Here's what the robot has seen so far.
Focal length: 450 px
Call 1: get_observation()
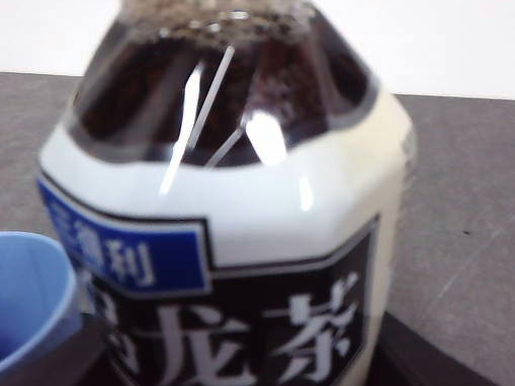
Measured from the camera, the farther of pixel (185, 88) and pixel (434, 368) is pixel (434, 368).
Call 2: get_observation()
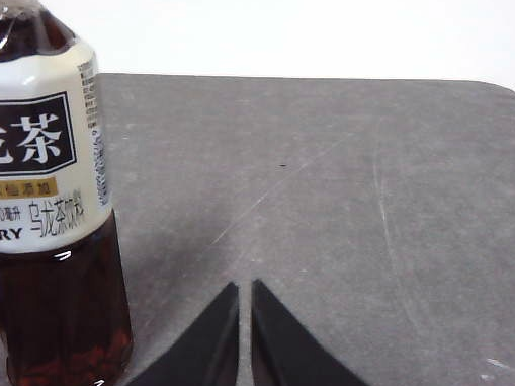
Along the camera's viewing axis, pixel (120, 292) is 0.223 meters out.
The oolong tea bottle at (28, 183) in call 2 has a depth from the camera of 0.162 meters.
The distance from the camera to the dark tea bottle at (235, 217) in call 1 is 0.053 meters.
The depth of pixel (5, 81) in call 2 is 0.145 meters.
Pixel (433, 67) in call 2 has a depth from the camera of 0.707 meters.
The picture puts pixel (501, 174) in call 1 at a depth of 0.457 meters.
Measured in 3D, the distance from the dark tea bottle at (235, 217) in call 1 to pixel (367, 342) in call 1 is 0.050 meters.
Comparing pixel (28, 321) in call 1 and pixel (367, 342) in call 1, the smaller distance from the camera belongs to pixel (367, 342) in call 1.
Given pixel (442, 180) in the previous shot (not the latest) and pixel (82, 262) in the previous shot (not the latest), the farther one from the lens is pixel (442, 180) in the previous shot (not the latest).
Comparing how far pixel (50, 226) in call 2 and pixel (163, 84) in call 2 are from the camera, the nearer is pixel (50, 226) in call 2.
